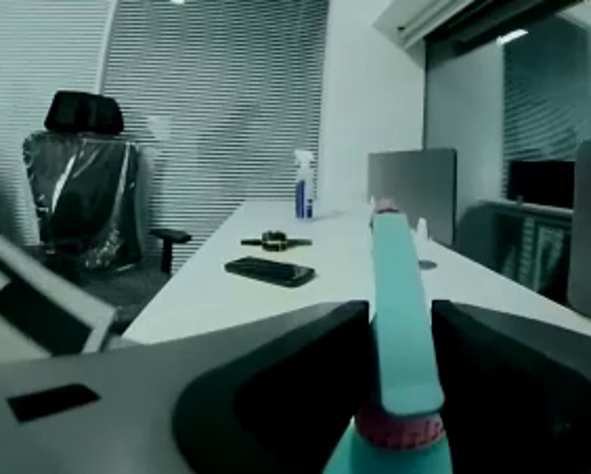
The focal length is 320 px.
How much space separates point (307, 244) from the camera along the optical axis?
837 millimetres

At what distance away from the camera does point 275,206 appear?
4.716ft

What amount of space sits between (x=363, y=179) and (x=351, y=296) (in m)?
1.259

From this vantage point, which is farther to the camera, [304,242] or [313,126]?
[313,126]

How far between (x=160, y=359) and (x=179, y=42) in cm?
178.6

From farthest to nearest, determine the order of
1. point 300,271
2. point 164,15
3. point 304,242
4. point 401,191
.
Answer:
point 164,15 > point 401,191 > point 304,242 > point 300,271

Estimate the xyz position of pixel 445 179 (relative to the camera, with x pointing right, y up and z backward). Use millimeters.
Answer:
(346, 126, -681)

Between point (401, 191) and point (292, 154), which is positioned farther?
point (292, 154)

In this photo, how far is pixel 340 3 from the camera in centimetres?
142.4

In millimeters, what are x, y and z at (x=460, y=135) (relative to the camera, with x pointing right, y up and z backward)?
(922, 557, -1574)

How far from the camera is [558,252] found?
1.164 metres

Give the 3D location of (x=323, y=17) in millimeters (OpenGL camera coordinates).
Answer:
(89, 1154, -1453)

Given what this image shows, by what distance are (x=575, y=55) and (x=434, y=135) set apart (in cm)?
86.7

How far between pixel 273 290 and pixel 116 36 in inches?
64.50

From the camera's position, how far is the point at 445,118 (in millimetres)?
1560

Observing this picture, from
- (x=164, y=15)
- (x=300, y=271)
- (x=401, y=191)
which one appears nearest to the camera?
(x=300, y=271)

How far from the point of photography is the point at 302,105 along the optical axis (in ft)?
5.162

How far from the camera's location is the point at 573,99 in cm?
93.8

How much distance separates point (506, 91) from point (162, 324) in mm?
1896

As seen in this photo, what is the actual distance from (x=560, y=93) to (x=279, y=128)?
1.411 m

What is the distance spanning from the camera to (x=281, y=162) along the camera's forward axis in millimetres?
1638

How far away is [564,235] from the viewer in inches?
44.34

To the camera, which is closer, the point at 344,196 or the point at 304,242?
the point at 304,242
